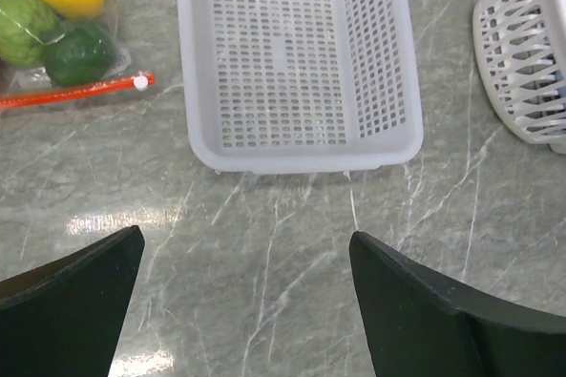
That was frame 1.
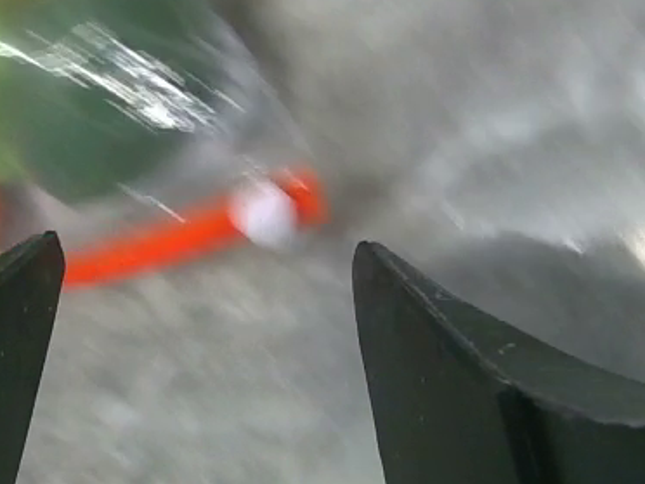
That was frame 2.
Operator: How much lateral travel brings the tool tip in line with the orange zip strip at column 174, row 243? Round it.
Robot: Left by 1 cm
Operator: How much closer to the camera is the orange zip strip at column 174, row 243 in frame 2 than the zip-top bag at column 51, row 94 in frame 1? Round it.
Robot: 21 cm
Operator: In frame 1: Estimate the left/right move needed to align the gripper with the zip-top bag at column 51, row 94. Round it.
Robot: Left by 23 cm
